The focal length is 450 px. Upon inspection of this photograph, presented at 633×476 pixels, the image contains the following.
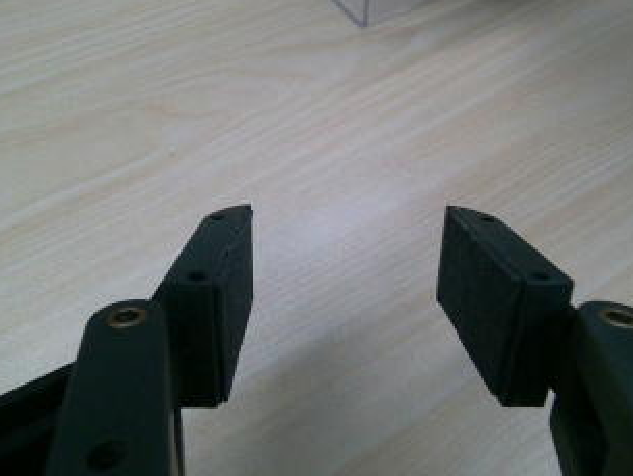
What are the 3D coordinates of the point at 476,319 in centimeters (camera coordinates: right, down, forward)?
(3.1, 1.6, 8.8)

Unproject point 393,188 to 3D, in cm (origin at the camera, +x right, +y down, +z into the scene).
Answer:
(2.8, -1.8, 16.2)

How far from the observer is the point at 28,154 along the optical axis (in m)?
0.168

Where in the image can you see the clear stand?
[378,5]

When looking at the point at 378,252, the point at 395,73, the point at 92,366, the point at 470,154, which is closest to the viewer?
the point at 92,366

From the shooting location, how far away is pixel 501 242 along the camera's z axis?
8.6 cm

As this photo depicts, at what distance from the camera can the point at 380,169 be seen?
0.544 ft

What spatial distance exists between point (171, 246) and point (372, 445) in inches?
3.45

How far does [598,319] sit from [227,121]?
0.146m

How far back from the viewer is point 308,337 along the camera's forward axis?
135mm

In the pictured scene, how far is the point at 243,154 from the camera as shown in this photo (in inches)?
6.64

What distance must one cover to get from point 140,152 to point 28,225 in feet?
0.148

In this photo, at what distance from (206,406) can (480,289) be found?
5.6 cm

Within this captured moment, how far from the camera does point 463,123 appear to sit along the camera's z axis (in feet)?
0.584

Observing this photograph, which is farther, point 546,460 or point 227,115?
point 227,115

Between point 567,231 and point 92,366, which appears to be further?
point 567,231

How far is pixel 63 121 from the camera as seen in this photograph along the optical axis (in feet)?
0.576

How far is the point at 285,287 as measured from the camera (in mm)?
143
